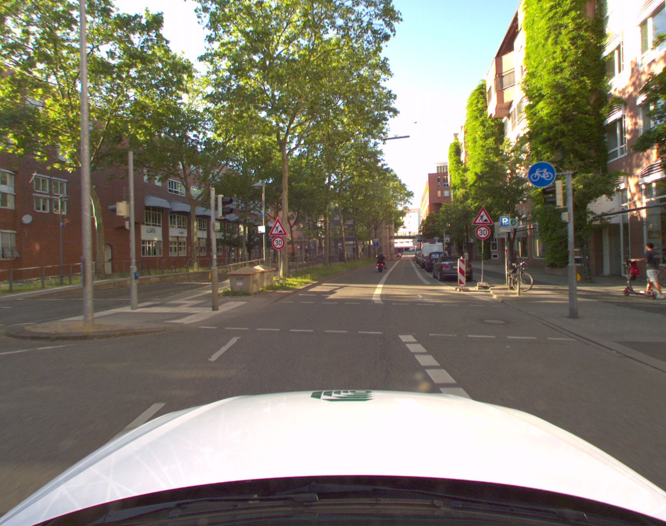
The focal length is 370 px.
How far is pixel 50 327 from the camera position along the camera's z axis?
764 cm

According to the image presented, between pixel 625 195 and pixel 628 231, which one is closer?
pixel 625 195

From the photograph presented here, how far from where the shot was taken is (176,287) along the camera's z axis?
729 inches

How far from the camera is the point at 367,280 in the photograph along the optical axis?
69.0ft

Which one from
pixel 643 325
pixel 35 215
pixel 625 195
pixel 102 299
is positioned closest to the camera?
pixel 643 325

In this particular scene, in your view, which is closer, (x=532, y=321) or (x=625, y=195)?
(x=532, y=321)

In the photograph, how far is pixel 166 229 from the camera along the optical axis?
5046 cm

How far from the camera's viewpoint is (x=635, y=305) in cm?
998

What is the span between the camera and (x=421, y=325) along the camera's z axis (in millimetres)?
7903

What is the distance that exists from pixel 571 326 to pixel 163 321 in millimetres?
8832

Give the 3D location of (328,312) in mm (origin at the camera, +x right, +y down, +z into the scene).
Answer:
(-105, 1268, 9817)

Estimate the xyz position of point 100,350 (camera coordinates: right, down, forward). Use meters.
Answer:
(-3.75, 1.39, 6.08)

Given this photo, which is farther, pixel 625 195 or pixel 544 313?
pixel 625 195

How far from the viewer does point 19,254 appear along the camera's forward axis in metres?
31.5

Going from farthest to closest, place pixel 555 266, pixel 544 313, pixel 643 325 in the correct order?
pixel 555 266 > pixel 544 313 > pixel 643 325

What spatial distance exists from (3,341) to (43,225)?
3360 cm

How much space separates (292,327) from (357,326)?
135 centimetres

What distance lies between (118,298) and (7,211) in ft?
82.4

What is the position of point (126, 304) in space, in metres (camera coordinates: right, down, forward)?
(-6.68, 1.31, 12.14)

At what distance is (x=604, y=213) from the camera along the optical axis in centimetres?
1566

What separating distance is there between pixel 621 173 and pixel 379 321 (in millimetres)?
17111

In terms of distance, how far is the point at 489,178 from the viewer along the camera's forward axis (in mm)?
26872

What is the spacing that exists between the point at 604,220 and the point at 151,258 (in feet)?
154
